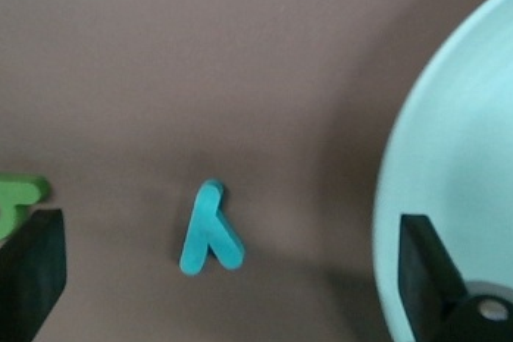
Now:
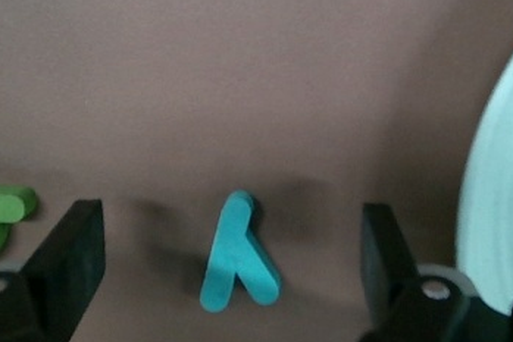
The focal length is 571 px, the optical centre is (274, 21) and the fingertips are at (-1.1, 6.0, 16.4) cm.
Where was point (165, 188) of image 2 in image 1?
[152, 174]
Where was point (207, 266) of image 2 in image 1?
[185, 239]
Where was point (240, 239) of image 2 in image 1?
[211, 218]
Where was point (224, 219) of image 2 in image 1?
[198, 202]
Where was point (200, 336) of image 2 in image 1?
[182, 295]
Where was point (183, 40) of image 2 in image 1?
[165, 57]
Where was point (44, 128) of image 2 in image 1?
[54, 128]
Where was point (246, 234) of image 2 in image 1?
[216, 213]
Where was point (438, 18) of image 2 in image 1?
[372, 40]
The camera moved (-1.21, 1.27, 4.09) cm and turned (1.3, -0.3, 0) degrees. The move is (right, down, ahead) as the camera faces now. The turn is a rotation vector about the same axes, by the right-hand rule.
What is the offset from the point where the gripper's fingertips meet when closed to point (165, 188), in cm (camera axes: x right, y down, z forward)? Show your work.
Same point in image 1: (152, 174)
Lens distortion: small
Without the rotation = (152, 174) rotated by (-1.3, 0.3, 0) degrees = (154, 188)
Shift in x = 154 - 165 = -11 px
Pixels from centre = 154 - 274 = -120 px
Depth = (focal length · move right - pixels from centre · move ahead) / shift = (571 · (-1.21) - (-120) · 4.09) / (-11) = (-690.91 - (-490.8)) / (-11) = -200.11 / (-11) = 18.2 cm
Right of the camera = (x - centre x) · depth / focal length = (165 - 274) · 18.2 / 571 = -3.5 cm
Down from the camera = (y - centre y) · depth / focal length = (188 - 21) · 18.2 / 571 = 5.3 cm
Offset = (right, down, depth) - fingertips = (-3.5, 5.3, 18.2) - (-1.1, 6.0, 16.4) = (-2.4, -0.7, 1.8) cm
Between the fingers? no
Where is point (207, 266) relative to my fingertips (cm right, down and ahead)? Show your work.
Same point in image 1: (185, 239)
Lens distortion: small
Without the rotation = (185, 239) rotated by (-1.3, 0.3, 0) degrees = (187, 254)
Shift in x = 187 - 207 = -20 px
Pixels from centre = 187 - 274 = -87 px
Depth = (focal length · move right - pixels from centre · move ahead) / shift = (571 · (-1.21) - (-87) · 4.09) / (-20) = (-690.91 - (-355.83)) / (-20) = -335.08 / (-20) = 16.8 cm
Right of the camera = (x - centre x) · depth / focal length = (207 - 274) · 16.8 / 571 = -2.0 cm
Down from the camera = (y - centre y) · depth / focal length = (266 - 21) · 16.8 / 571 = 7.2 cm
Offset = (right, down, depth) - fingertips = (-2.0, 7.2, 16.8) - (-1.1, 6.0, 16.4) = (-0.9, 1.2, 0.4) cm
Between the fingers? maybe
